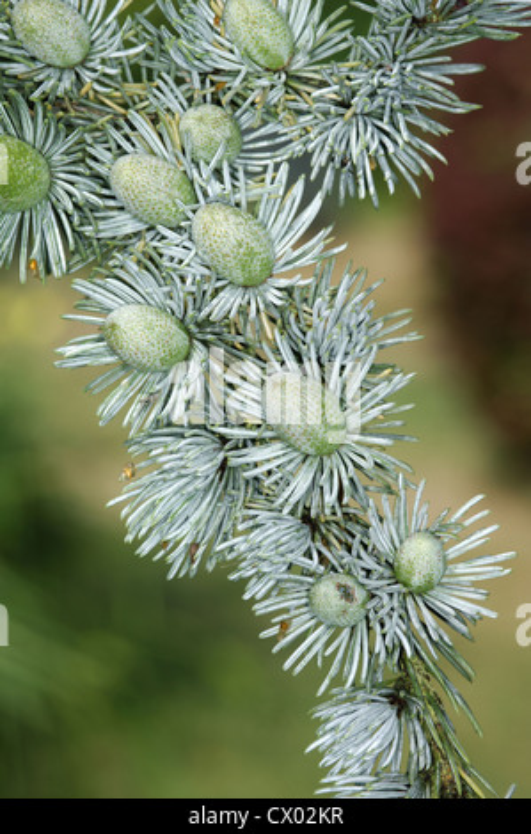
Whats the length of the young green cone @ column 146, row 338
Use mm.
I make the young green cone @ column 146, row 338 about 43 millimeters.
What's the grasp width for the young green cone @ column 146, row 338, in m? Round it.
My estimate is 0.03 meters.
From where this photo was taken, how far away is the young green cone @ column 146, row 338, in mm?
It's about 666 millimeters away.
